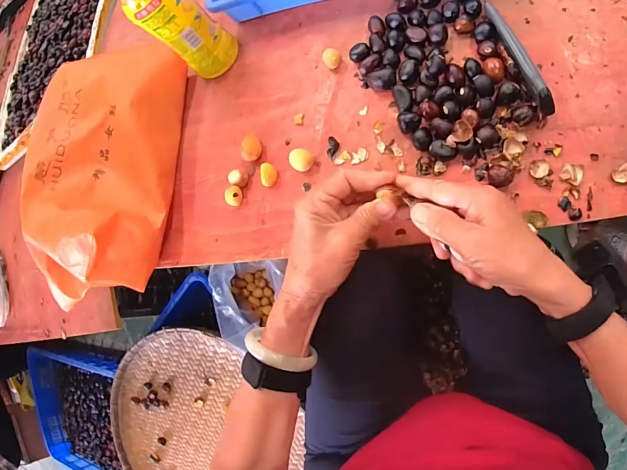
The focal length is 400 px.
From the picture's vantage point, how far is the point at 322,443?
0.419 metres

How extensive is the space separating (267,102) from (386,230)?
0.677 feet

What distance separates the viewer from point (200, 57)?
434 millimetres

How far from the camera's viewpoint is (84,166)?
0.451 metres

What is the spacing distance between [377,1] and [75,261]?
0.465 metres

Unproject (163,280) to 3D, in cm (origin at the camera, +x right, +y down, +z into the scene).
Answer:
(-33.7, 10.3, 84.2)

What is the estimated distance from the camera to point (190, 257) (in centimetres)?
46.1

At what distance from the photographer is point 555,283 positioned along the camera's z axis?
0.780 feet

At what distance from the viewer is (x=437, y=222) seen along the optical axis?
288mm

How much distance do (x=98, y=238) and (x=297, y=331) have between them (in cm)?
25.2

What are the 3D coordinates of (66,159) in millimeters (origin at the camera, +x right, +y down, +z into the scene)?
(-330, -86, 442)

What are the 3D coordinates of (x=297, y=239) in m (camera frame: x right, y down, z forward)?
(-0.013, 0.004, 0.322)

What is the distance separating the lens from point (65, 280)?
0.466 meters

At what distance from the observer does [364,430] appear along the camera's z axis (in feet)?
1.284

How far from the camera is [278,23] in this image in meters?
0.462

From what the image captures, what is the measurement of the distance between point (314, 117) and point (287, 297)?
0.678 ft

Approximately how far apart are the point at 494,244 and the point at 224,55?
38.3 cm
